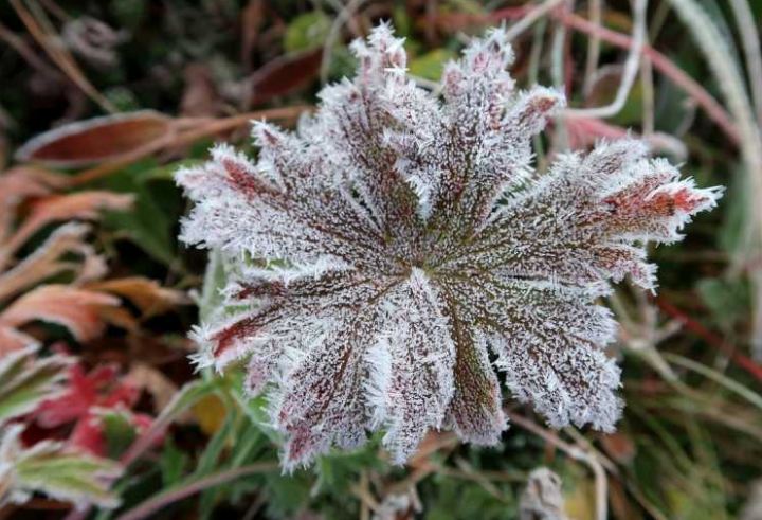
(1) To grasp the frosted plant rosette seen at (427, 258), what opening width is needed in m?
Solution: 0.070
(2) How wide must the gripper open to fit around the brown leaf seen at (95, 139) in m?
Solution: 0.008
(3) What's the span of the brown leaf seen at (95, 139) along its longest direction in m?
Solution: 0.030
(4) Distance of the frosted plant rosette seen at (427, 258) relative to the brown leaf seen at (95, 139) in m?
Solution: 0.087
